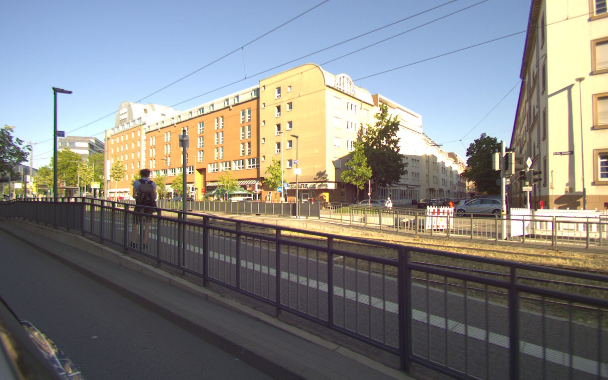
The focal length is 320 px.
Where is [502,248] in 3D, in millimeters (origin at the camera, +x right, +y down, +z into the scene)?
(6120, 1729, 9507)

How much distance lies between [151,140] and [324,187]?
54.3 m

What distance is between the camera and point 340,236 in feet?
40.4

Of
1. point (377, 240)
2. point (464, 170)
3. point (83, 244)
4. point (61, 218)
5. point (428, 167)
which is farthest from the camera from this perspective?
point (428, 167)

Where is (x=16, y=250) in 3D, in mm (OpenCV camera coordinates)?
(-7733, 1638, 8628)

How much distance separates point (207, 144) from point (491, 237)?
2213 inches

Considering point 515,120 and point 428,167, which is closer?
point 515,120

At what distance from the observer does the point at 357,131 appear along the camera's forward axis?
47.3 meters

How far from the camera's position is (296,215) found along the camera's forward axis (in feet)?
58.8

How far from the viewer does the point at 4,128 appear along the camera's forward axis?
68.9ft

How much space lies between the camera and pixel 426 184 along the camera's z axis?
69.5 metres

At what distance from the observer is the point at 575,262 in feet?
24.3

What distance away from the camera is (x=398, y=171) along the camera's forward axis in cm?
4268

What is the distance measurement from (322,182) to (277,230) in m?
29.1

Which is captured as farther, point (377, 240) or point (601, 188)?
point (601, 188)

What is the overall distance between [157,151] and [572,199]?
76387 millimetres

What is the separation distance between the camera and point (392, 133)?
43.6 m

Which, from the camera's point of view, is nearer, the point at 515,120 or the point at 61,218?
the point at 61,218

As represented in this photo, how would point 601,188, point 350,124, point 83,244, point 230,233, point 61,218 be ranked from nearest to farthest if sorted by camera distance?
point 83,244 → point 61,218 → point 230,233 → point 601,188 → point 350,124

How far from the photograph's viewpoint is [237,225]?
16.9 meters

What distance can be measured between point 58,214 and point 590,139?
2614cm

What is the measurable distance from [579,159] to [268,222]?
1872cm

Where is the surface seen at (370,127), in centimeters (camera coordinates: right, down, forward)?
(1006, -853, 4481)
